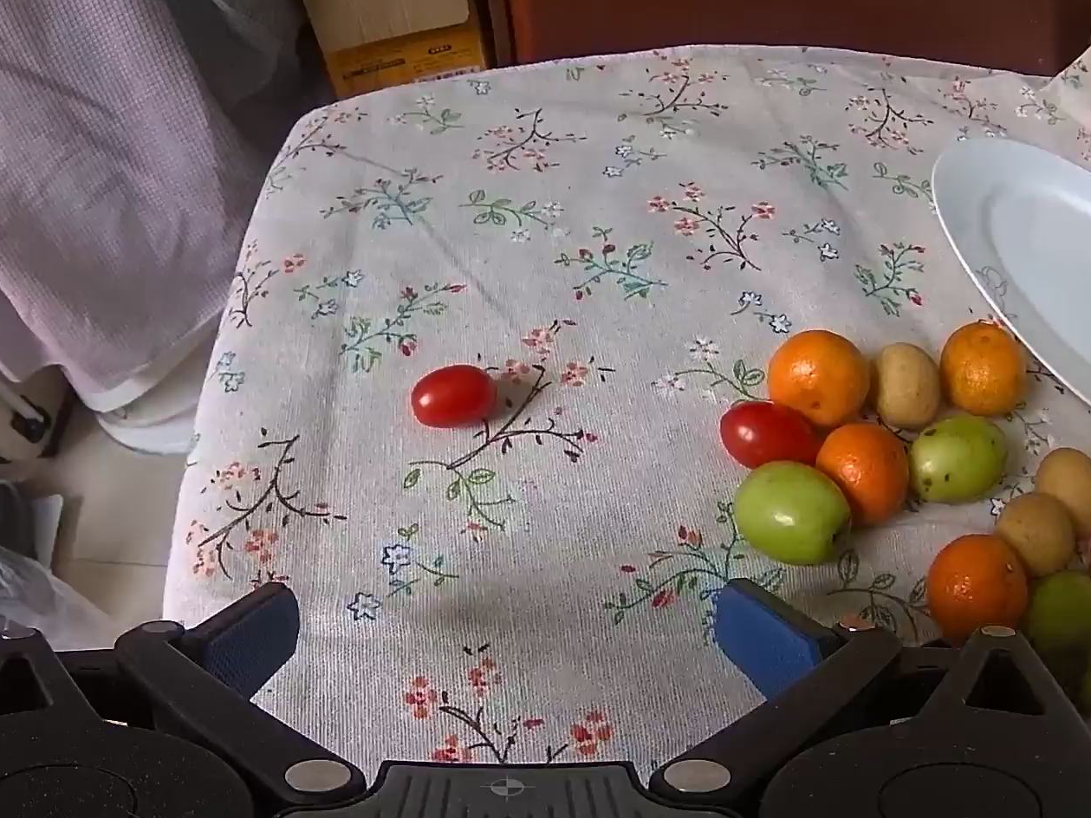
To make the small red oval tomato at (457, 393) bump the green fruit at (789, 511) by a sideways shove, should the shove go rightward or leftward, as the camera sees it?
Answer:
rightward
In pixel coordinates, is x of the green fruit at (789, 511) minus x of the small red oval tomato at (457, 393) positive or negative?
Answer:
positive
